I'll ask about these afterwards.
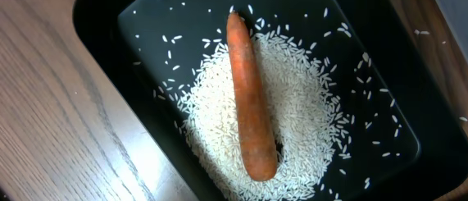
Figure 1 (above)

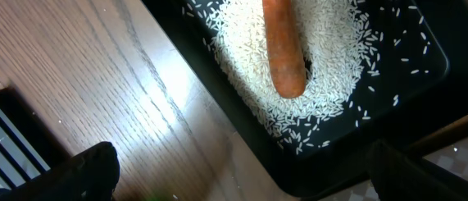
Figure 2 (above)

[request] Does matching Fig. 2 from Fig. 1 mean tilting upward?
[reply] no
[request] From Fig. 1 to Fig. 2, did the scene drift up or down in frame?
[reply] up
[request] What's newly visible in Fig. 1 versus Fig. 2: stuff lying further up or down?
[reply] up
